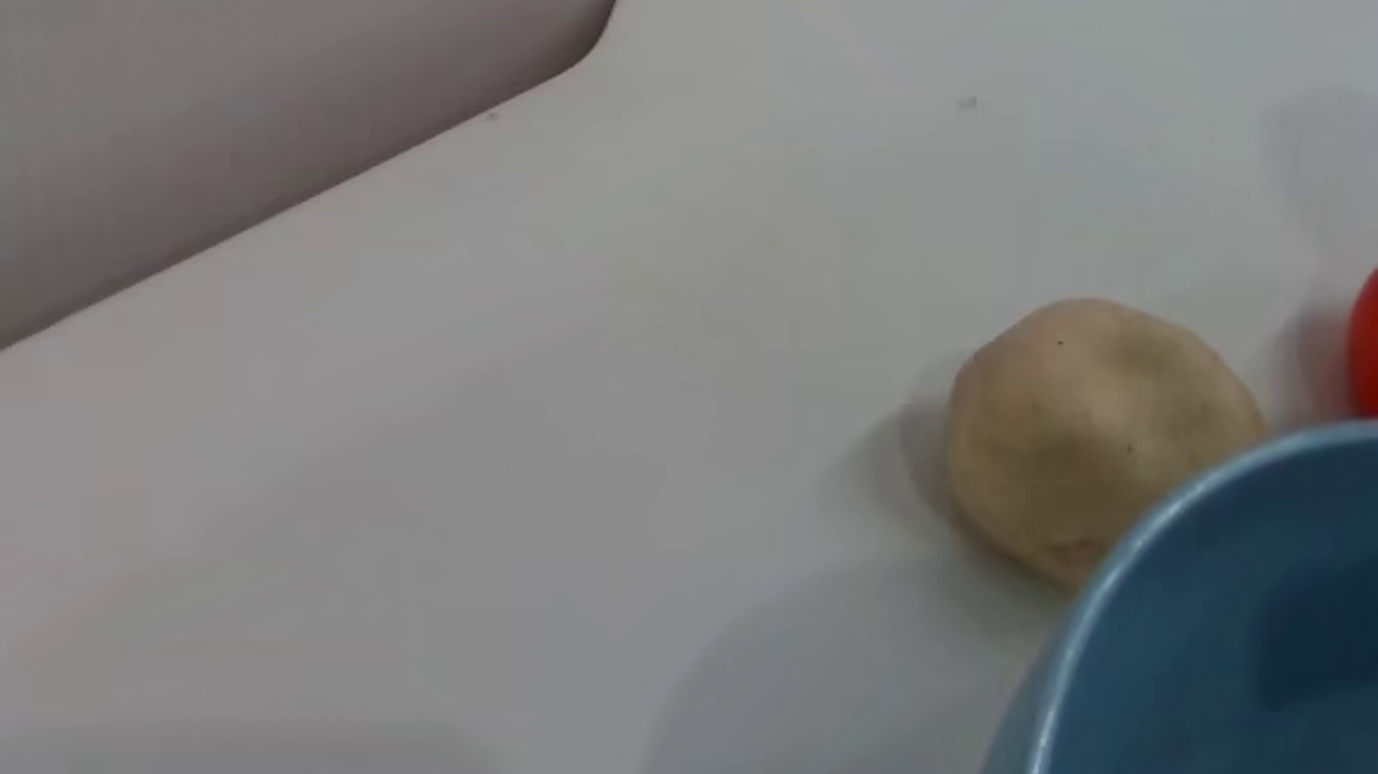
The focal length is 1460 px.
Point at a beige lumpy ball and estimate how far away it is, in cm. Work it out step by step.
Location: (1102, 433)
Endpoints: (964, 523), (1193, 335)
Span in pixels = √((1193 - 964)² + (523 - 335)²) = 296 px
True span ≈ 6.1 cm
Depth = focal length × true span / span in pixels = 1460 × 6.1 / 296 = 30.1 cm
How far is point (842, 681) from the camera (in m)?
0.29
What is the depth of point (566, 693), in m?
0.29
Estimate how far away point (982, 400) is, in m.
0.30
